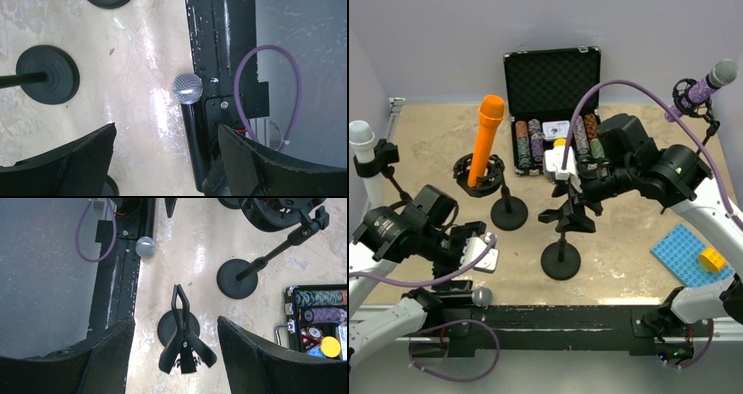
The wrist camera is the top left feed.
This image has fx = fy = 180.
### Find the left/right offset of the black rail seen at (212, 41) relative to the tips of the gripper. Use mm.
Right: 72 millimetres

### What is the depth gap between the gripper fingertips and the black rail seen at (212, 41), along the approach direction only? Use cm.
19.4 centimetres

